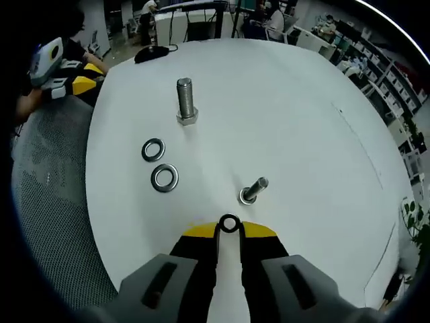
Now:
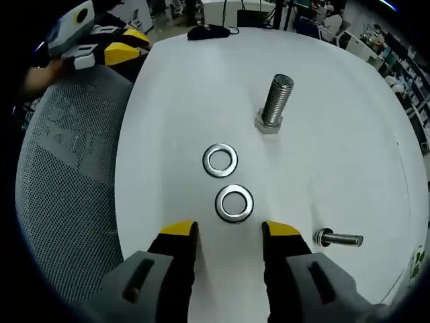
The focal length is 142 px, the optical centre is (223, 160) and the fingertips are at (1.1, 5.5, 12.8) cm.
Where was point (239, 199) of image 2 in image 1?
[168, 174]
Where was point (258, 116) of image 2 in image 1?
[177, 113]
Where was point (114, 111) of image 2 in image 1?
[80, 135]
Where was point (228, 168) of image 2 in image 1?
[159, 153]
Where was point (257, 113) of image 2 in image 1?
[178, 111]
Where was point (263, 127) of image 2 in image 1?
[181, 120]
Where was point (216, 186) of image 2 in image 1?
[151, 167]
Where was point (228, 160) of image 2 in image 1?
[159, 148]
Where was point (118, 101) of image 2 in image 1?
[83, 126]
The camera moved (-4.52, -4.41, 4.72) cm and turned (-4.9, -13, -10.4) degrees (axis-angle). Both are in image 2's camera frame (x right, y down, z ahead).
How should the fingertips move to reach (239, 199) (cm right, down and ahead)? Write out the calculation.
Match in image 1: (168, 174)
Lens distortion: small
Without the rotation = (168, 174) rotated by (4.9, 13, 10.4) degrees = (202, 155)
Shift in y = 155 - 199 = -44 px
Pixels from centre = 155 - 160 = -5 px
Depth = (focal length * move down - pixels from centre * move ahead) / shift = (142 * (-4.41) - (-5) * 4.72) / (-44) = (-626.22 - (-23.6)) / (-44) = -602.62 / (-44) = 13.7 cm
Right of the camera = (x - centre x) * depth / focal length = (239 - 223) * 13.7 / 142 = 1.5 cm
Down from the camera = (y - centre y) * depth / focal length = (199 - 160) * 13.7 / 142 = 3.8 cm
From the fingertips = (right, down, depth) - fingertips = (1.5, 3.8, 13.7) - (1.1, 5.5, 12.8) = (0.4, -1.7, 0.9) cm
Between the fingers? maybe
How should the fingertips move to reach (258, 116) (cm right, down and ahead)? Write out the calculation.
Match in image 1: (177, 113)
Lens distortion: too large to triangulate
Estimated depth ~ 14.9 cm
Right of the camera ~ 3.9 cm
Down from the camera ~ -4.9 cm
From the fingertips = (right, down, depth) - fingertips = (3.9, -4.9, 14.9) - (1.1, 5.5, 12.8) = (2.8, -10.4, 2.1) cm
Between the fingers? no
